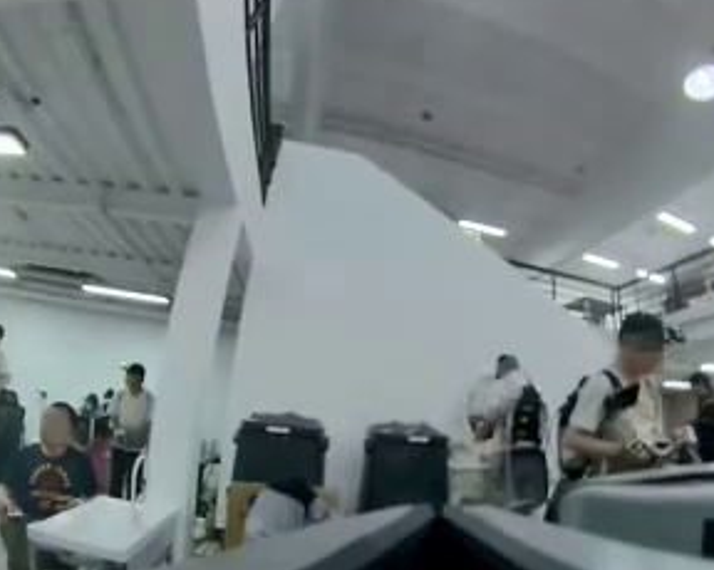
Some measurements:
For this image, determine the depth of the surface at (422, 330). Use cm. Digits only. 329.3
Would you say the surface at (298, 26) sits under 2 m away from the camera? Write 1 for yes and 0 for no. 0
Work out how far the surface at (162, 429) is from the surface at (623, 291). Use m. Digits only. 7.302
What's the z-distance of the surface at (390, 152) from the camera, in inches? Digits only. 275.5
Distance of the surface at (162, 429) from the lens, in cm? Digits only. 191.7
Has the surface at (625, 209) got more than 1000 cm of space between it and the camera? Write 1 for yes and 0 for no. 0
